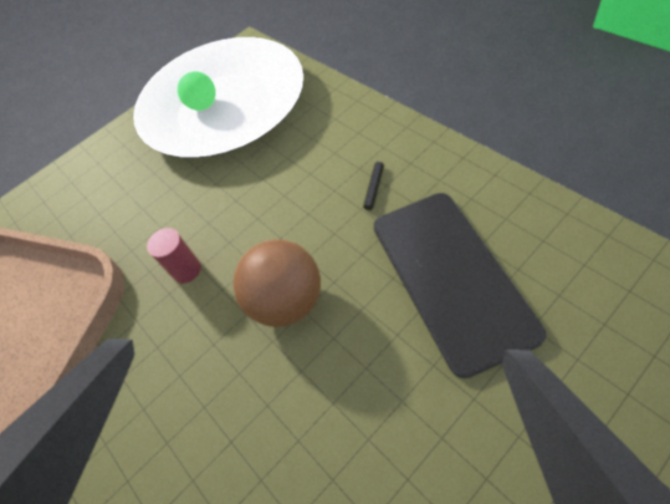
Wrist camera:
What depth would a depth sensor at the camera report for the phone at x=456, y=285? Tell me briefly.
Depth: 0.366 meters.

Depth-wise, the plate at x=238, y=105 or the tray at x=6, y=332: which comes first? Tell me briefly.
The tray, I think.

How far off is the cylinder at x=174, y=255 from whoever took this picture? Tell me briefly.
It's 0.384 meters away.

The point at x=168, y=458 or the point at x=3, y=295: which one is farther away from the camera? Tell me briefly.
The point at x=3, y=295, it's more distant.

